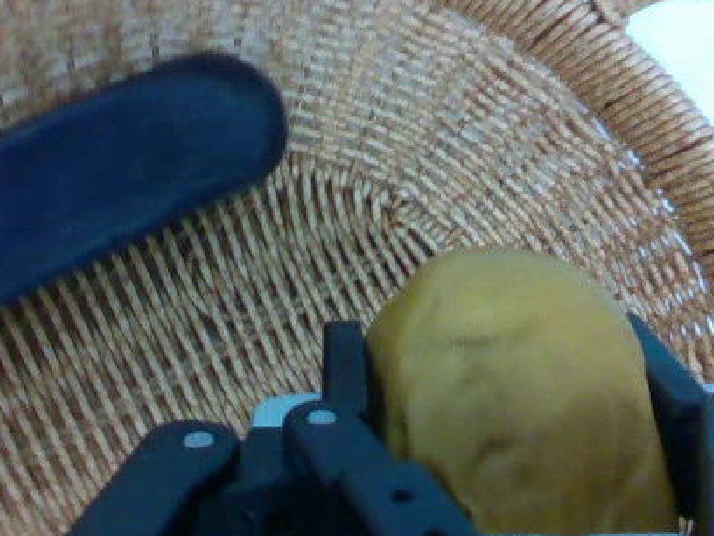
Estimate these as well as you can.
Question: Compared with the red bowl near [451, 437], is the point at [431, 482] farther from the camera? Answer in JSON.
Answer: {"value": null}

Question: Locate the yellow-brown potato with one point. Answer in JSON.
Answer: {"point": [522, 394]}

